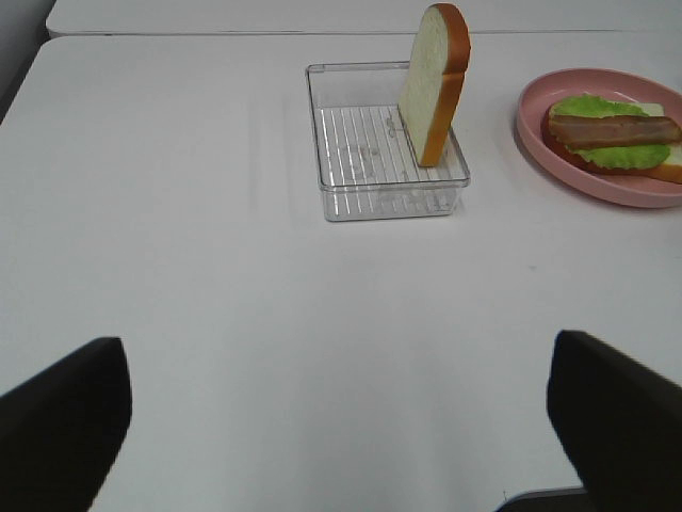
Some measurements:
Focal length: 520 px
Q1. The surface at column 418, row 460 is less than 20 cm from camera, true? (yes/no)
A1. no

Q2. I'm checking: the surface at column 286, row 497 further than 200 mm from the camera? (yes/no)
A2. yes

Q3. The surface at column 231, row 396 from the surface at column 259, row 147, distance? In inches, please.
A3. 10.6 in

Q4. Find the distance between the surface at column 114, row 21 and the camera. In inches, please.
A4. 27.6 in

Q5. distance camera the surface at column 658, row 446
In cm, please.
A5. 8.5 cm

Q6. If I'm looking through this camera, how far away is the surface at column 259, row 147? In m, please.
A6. 0.544 m

